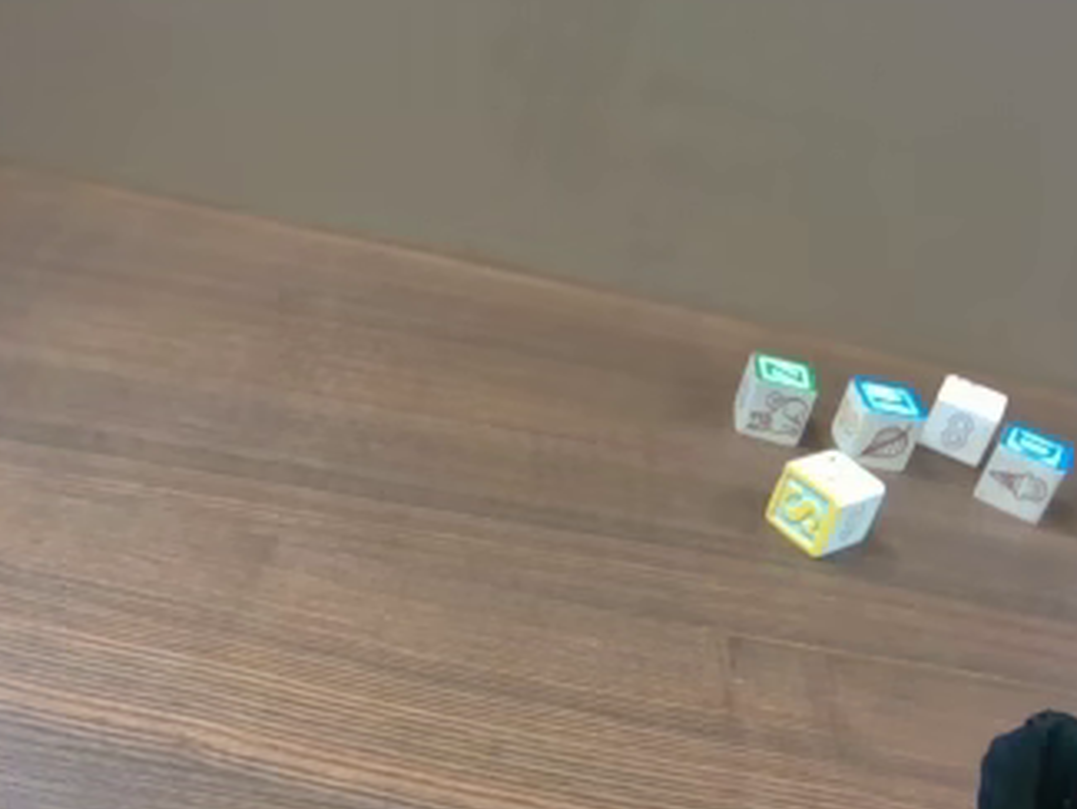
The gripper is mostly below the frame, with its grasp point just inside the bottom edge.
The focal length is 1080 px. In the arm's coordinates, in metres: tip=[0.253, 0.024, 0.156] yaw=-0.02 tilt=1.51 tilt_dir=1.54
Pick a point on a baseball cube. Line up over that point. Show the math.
Baseball cube: pixel (876, 422)
Spot straight below the gripper: below the image
Offset right in the image ~ 0.208 m
Offset up in the image ~ 0.357 m
Image right, in the arm's axes = (cos(yaw), sin(yaw)) = (cos(-0.02), sin(-0.02)) = (1.000, -0.020)
Image up, in the arm's axes = (-sin(yaw), cos(yaw)) = (0.020, 1.000)
Move = offset right * image right + offset up * image up = 0.208 * (1.000, -0.020) + 0.357 * (0.020, 1.000) = (0.215, 0.353) m
Goal = tip + move = (0.253, 0.024) + (0.215, 0.353) = (0.468, 0.377) m
Distance to move = sqrt(0.215**2 + 0.353**2) = 0.413 m
Already lined up (within 0.02 m)? 0.413 >= 0.02, so no
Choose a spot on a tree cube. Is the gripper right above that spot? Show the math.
Tree cube: pixel (826, 502)
Spot straight below the gripper: below the image
Offset right in the image ~ 0.162 m
Offset up in the image ~ 0.282 m
Image right, in the arm's axes = (cos(yaw), sin(yaw)) = (cos(-0.02), sin(-0.02)) = (1.000, -0.020)
Image up, in the arm's axes = (-sin(yaw), cos(yaw)) = (0.020, 1.000)
Move = offset right * image right + offset up * image up = 0.162 * (1.000, -0.020) + 0.282 * (0.020, 1.000) = (0.168, 0.279) m
Goal = tip + move = (0.253, 0.024) + (0.168, 0.279) = (0.421, 0.303) m
Distance to move = sqrt(0.168**2 + 0.279**2) = 0.326 m
Lined up (within 0.02 m)? 0.326 >= 0.02, so no
